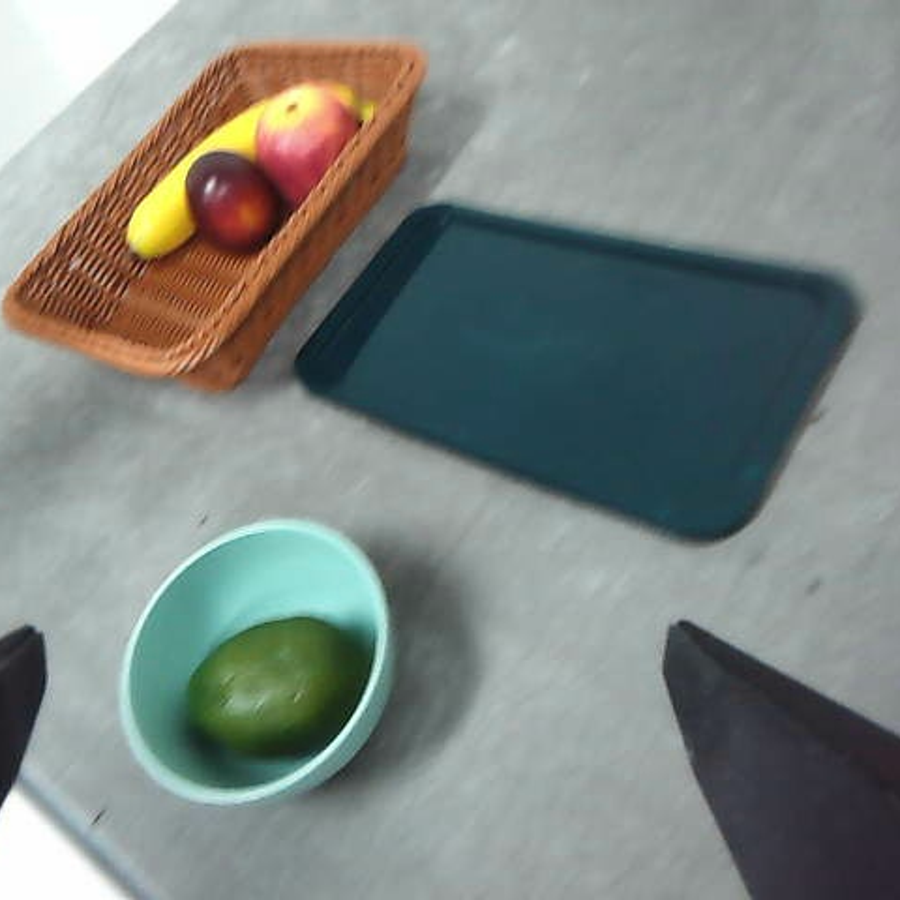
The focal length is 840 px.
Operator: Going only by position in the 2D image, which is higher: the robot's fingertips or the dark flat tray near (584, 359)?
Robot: the dark flat tray near (584, 359)
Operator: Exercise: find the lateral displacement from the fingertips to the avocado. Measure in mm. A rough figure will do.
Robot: left: 32
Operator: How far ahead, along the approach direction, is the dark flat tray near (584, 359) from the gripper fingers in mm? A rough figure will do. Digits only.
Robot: 325
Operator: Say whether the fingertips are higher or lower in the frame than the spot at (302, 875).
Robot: higher
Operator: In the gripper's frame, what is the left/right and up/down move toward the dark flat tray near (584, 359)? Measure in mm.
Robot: right: 120, down: 45
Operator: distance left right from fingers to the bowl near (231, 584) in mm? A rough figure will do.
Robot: left: 59
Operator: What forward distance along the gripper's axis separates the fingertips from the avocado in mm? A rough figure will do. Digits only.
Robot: 186
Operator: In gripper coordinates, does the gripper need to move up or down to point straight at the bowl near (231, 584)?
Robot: down
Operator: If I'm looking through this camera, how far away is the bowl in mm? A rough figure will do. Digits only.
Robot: 401
